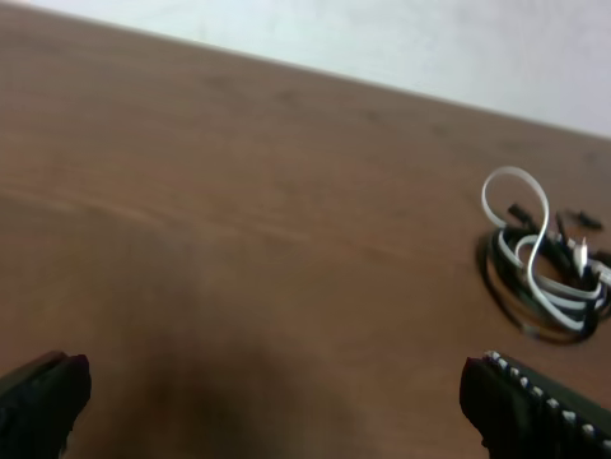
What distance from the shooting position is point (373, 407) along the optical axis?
24.8 cm

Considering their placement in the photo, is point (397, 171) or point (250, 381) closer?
point (250, 381)

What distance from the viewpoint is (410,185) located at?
0.43m

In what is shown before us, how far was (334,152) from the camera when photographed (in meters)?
0.44

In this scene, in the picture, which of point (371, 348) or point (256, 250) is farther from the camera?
point (256, 250)

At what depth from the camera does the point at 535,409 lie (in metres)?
0.08

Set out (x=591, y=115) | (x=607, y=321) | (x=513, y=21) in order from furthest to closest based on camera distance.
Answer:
(x=591, y=115) > (x=513, y=21) > (x=607, y=321)

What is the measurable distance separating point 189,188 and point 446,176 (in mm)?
283

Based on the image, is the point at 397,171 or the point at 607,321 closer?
the point at 607,321

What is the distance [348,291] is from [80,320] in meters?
0.18

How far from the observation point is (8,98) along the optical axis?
14.27 inches

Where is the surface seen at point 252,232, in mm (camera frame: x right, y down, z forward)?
(-42, 3, 324)

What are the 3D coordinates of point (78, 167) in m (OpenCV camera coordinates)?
(-0.184, -0.050, 0.323)

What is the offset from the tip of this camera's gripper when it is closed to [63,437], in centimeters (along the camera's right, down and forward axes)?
(-4.7, 1.3, -0.7)

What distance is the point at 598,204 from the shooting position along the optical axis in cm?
51.7

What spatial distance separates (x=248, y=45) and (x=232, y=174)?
0.893 feet

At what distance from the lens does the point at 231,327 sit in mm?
259

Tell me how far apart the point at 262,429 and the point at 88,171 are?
0.784 ft

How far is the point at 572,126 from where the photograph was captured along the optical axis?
67.1 centimetres

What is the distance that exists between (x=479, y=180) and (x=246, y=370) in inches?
14.14

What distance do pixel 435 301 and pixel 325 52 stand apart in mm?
390

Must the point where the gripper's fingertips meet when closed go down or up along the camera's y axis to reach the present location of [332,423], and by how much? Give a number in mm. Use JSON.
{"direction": "down", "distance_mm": 76}

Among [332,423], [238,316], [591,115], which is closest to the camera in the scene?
[332,423]

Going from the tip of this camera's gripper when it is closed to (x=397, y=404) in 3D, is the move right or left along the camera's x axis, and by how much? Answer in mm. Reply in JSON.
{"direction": "right", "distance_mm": 63}

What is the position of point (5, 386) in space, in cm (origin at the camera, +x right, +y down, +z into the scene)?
(-5.4, 2.8, 7.0)

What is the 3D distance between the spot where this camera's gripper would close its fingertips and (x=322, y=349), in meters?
0.18

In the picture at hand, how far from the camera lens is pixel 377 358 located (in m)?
0.27
